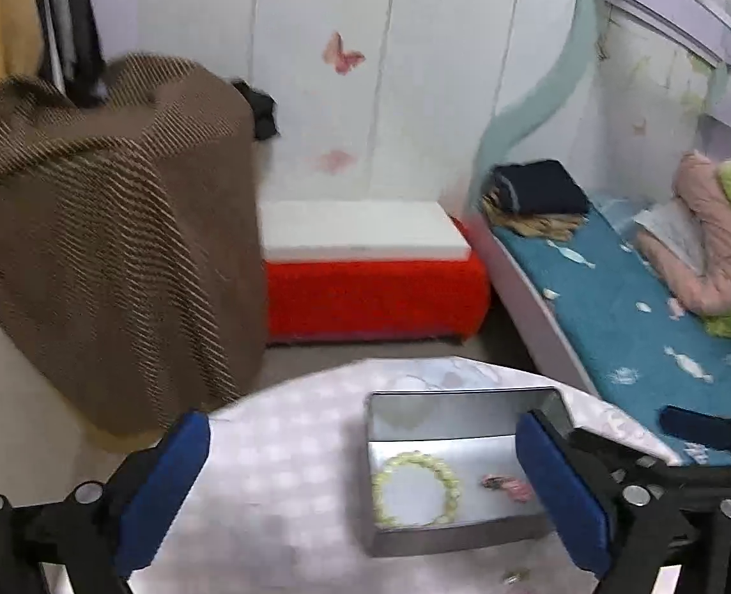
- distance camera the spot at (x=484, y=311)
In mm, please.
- 1262 mm.
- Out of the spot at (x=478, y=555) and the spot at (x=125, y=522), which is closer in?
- The spot at (x=125, y=522).
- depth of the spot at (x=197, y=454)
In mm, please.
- 101 mm.
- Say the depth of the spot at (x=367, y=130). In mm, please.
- 1180 mm.
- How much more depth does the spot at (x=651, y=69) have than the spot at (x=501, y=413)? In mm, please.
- 781 mm.
